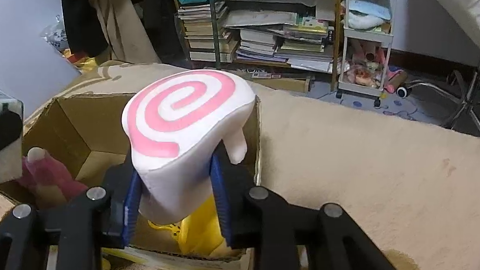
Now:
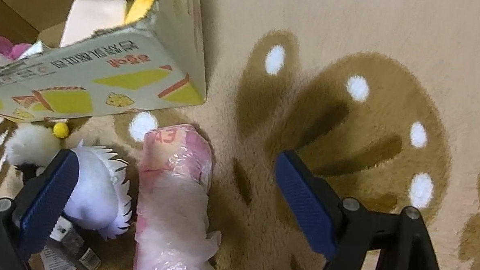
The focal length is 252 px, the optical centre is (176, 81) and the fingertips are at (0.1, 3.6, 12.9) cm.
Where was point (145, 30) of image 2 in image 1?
[234, 264]
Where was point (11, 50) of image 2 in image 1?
[69, 186]
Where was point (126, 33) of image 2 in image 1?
[215, 262]
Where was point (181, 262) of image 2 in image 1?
out of view
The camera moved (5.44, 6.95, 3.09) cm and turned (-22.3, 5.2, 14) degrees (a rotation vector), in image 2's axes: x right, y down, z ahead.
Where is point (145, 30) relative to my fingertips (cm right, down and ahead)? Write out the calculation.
Same point in image 1: (234, 264)
Lens distortion: too large to triangulate
Estimated depth ≈ 11.6 cm
Right of the camera = (x − centre x) × depth / focal length = (145 − 176) × 11.6 / 252 = -1.4 cm
Down from the camera = (y − centre y) × depth / focal length = (30 − 81) × 11.6 / 252 = -2.3 cm
Offset = (right, down, depth) − fingertips = (-1.4, -2.3, 11.6) − (0.1, 3.6, 12.9) = (-1.5, -5.9, -1.3) cm
If I closed now, would that point be between the fingertips? no
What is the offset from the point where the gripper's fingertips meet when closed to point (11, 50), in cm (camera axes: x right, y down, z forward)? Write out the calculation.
Same point in image 1: (69, 186)
Lens distortion: too large to triangulate
Estimated depth ≈ 21.8 cm
Right of the camera ≈ -17.0 cm
Down from the camera ≈ -3.3 cm
Offset = (right, down, depth) − fingertips = (-17.0, -3.3, 21.8) − (0.1, 3.6, 12.9) = (-17.1, -6.9, 8.9) cm
If I closed now, would that point be between the fingertips? no
